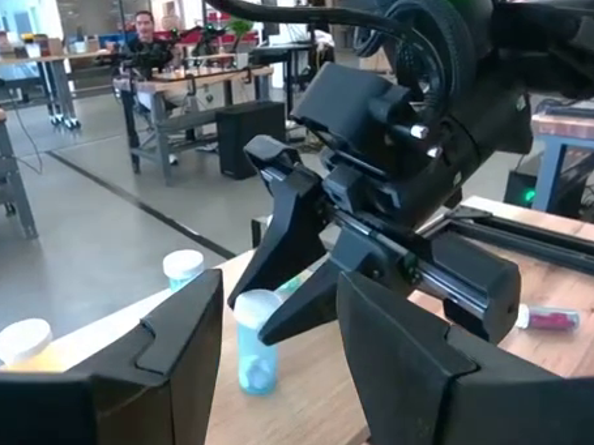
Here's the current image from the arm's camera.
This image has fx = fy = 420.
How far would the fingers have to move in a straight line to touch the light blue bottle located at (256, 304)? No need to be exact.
roughly 0.13 metres
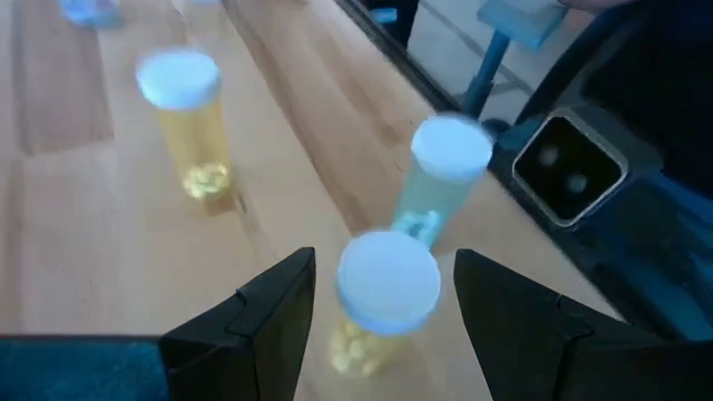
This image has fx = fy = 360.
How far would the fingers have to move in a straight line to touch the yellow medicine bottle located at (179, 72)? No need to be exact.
roughly 0.10 metres
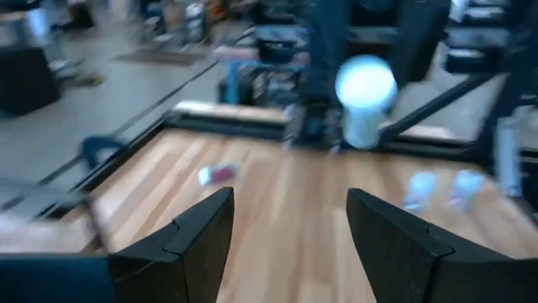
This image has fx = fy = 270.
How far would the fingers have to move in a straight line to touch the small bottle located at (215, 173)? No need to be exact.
roughly 0.40 metres
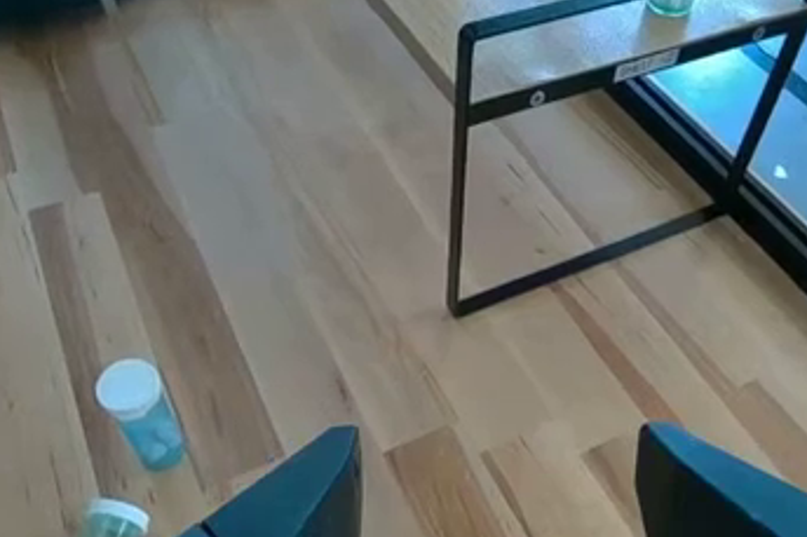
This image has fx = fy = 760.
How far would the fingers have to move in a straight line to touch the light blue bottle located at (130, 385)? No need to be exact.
roughly 0.27 metres
